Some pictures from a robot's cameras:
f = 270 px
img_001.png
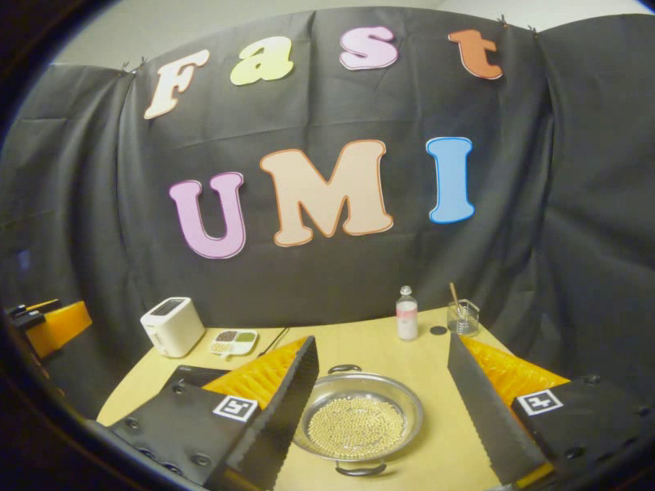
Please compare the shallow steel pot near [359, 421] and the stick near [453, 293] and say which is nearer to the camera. shallow steel pot
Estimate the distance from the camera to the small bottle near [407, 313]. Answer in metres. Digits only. 0.672
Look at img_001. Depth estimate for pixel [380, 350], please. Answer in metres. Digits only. 0.673
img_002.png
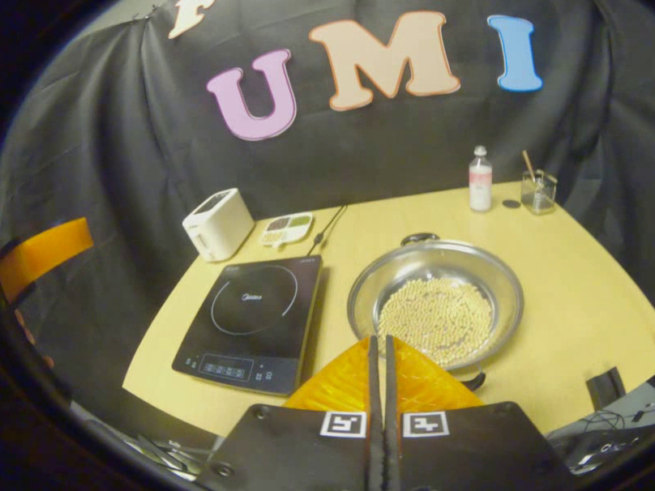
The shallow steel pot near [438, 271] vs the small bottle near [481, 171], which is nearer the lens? shallow steel pot
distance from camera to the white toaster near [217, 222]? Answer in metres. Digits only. 0.679
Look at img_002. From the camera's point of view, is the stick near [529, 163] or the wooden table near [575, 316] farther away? stick
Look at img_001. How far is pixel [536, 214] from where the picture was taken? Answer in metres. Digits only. 0.708
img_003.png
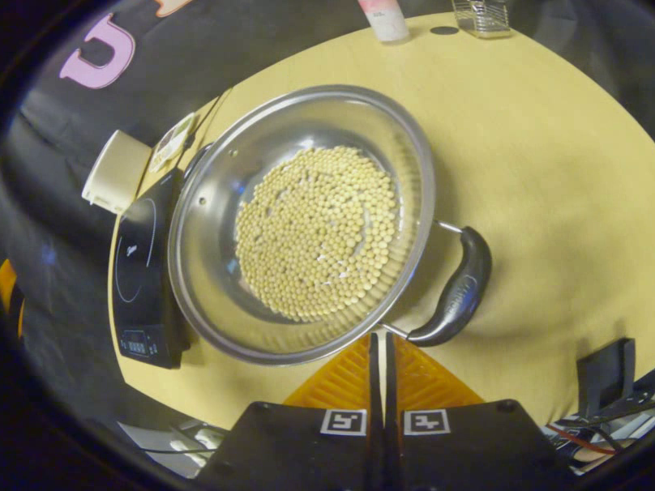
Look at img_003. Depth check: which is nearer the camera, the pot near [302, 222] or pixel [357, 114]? pixel [357, 114]
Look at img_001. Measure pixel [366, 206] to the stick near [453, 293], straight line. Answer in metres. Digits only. 0.407
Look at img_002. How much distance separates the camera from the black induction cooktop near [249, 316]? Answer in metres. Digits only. 0.440
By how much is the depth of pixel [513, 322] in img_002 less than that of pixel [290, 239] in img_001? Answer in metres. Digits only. 0.512
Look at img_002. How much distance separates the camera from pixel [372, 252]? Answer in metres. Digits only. 0.594
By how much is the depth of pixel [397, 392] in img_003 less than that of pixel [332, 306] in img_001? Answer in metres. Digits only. 0.751
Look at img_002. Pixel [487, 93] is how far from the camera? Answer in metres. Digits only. 0.496
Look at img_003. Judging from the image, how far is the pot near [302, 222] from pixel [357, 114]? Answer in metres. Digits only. 0.134
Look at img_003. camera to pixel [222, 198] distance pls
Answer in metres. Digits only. 0.299
